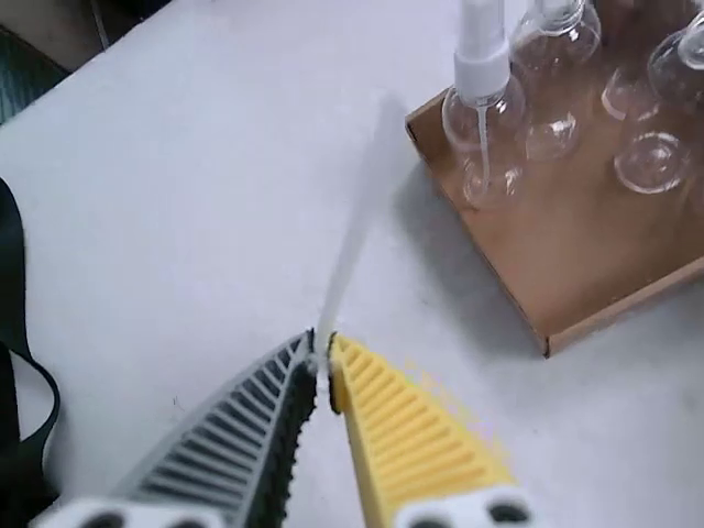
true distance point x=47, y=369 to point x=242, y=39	317mm
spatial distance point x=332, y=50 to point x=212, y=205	156mm
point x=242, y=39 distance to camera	430mm
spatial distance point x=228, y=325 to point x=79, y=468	152mm
